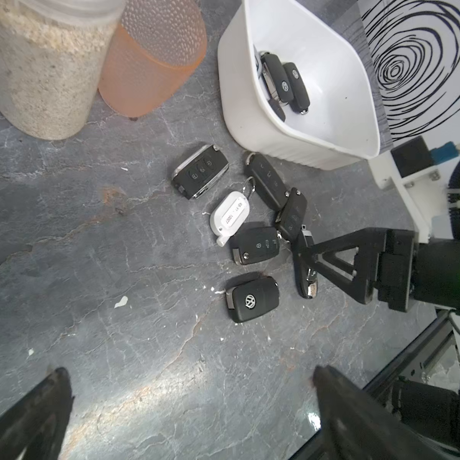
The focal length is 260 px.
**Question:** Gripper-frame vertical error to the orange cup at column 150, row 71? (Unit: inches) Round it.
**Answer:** 4 in up

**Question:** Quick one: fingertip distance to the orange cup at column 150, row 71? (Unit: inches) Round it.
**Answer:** roughly 7 in

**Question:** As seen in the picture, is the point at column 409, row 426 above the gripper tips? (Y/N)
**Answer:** N

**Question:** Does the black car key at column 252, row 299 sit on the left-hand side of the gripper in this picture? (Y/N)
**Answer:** N

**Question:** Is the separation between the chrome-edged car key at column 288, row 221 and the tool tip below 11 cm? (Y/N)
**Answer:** N

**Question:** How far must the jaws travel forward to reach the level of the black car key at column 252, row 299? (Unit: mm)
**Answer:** roughly 135 mm

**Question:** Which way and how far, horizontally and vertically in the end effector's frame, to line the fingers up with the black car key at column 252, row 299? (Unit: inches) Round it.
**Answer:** 2 in right, 3 in down

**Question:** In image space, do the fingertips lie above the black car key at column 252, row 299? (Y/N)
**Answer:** N

